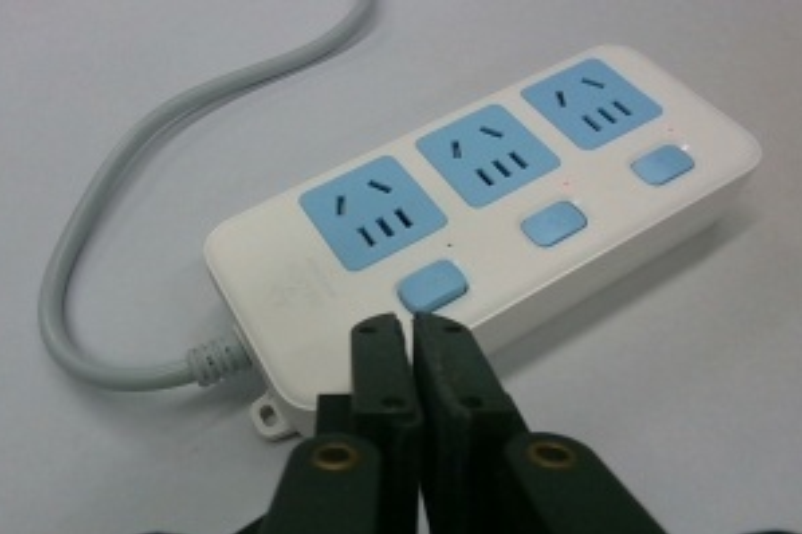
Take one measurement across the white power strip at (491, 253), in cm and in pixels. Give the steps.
True size: about 7.3 cm
Edges: (432, 125), (527, 330)
Size in the image = sqrt((527 - 432)^2 + (330 - 125)^2) = 226 px
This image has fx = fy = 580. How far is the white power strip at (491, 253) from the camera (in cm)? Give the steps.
Distance from the camera = focal length * true size / size in the image = 580 * 7.3 / 226 = 18.7 cm
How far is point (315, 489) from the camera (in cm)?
6.4
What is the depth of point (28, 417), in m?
0.18
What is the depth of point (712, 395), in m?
0.17
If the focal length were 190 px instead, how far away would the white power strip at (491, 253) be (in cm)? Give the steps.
Distance from the camera = focal length * true size / size in the image = 190 * 7.3 / 226 = 6.1 cm
